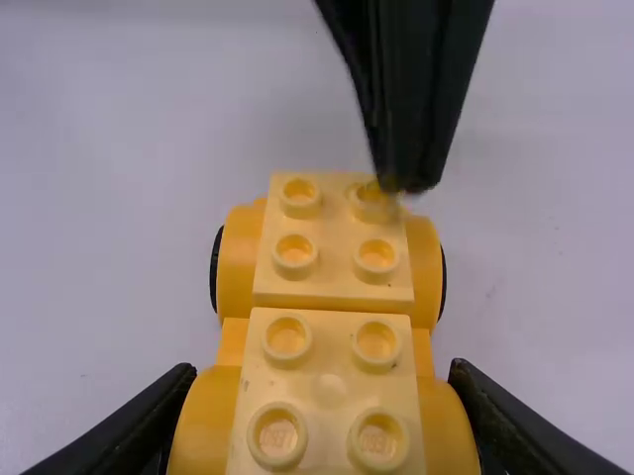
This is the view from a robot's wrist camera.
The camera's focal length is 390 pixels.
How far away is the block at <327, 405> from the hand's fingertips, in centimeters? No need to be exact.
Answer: around 3 cm
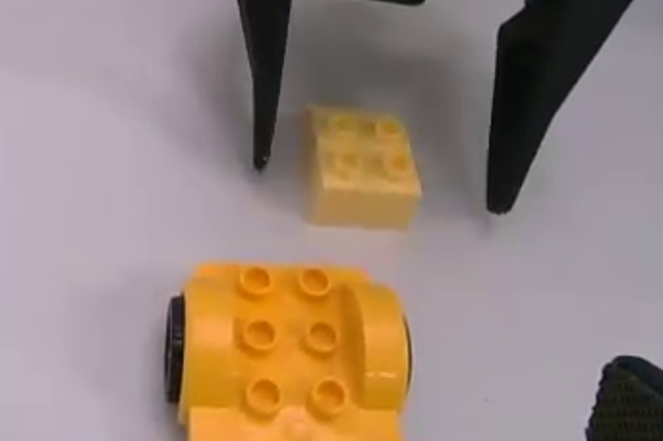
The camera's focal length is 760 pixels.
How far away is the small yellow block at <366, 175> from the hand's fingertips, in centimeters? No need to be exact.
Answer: around 15 cm
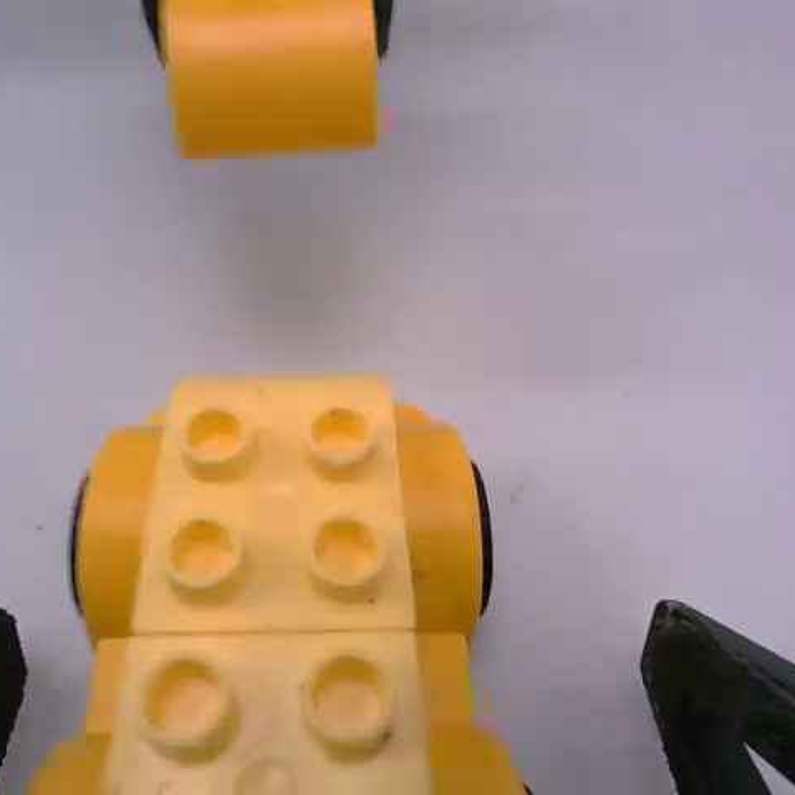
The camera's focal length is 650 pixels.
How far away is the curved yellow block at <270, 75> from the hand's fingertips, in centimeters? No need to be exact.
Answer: around 9 cm
